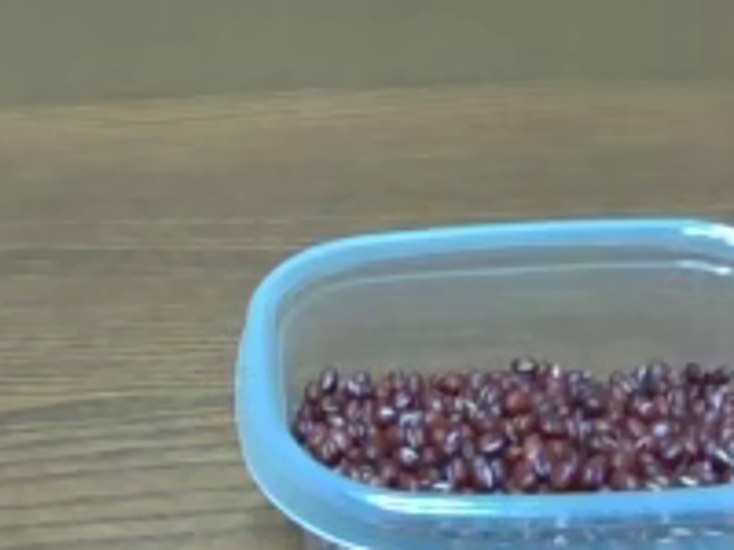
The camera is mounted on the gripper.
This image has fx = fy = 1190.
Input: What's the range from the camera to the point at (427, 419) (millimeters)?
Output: 336 mm
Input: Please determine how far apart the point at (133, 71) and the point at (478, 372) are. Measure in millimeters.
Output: 321 mm
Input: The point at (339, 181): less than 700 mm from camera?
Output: Yep
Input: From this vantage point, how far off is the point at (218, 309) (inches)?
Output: 17.8 in
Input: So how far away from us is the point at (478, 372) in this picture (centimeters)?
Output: 36.4 cm
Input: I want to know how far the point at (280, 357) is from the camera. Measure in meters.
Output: 0.323 m
